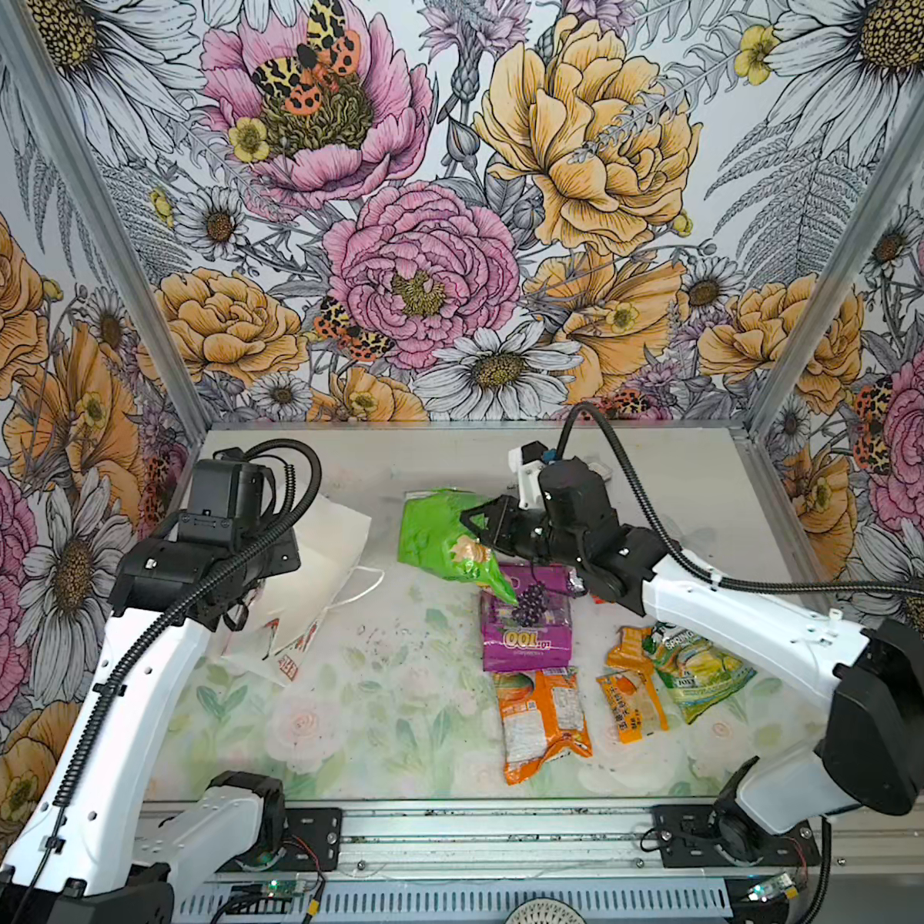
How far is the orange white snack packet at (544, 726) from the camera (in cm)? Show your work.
Edge pixels: (500, 730), (588, 722)
Actual span ≈ 12.8 cm
Span in pixels = √((588 − 500)² + (730 − 722)²) = 88 px
Focal length ≈ 590 px
Depth = focal length × actual span / span in pixels = 590 × 12.8 / 88 = 85.8 cm
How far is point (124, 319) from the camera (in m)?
0.99
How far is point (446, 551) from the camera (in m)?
0.80
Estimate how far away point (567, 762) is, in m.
0.81
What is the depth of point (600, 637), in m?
0.94
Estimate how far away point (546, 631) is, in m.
0.88
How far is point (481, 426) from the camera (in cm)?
127.2
